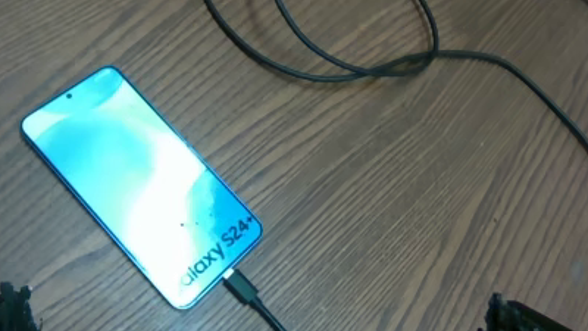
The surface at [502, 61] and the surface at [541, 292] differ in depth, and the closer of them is the surface at [541, 292].
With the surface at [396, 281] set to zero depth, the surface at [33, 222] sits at -5.8 cm.
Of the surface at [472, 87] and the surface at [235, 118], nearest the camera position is the surface at [235, 118].
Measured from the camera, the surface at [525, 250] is 37.8 cm away.
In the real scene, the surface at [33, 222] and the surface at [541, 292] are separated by 35.7 cm, point to point.
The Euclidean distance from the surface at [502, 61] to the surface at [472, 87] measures 4.5 cm.
